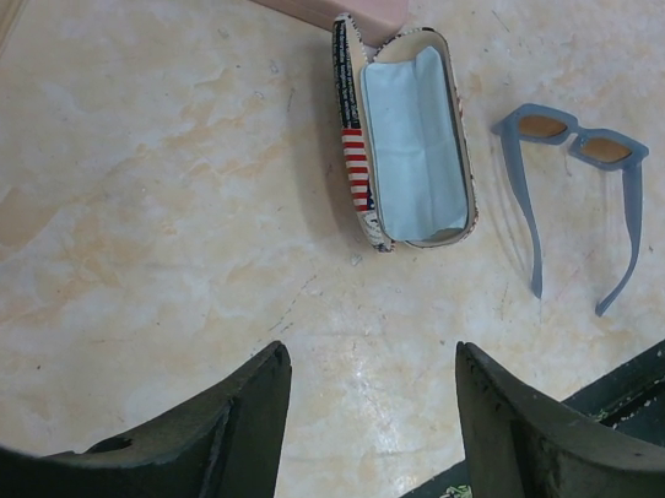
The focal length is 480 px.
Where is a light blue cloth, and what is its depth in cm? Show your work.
Position in the image: (422, 201)
Opposite edges: (400, 62), (428, 238)
Span in the image = √((428 - 400)² + (238 - 62)²) = 178 px
Actual span ≈ 13.6 cm
Distance from the camera = focal length · actual span / span in the image = 480 · 13.6 / 178 = 36.7 cm
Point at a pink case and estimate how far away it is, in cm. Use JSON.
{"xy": [379, 17], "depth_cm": 34.1}
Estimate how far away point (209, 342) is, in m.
0.29
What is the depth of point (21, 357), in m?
0.25
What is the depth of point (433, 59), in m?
0.34
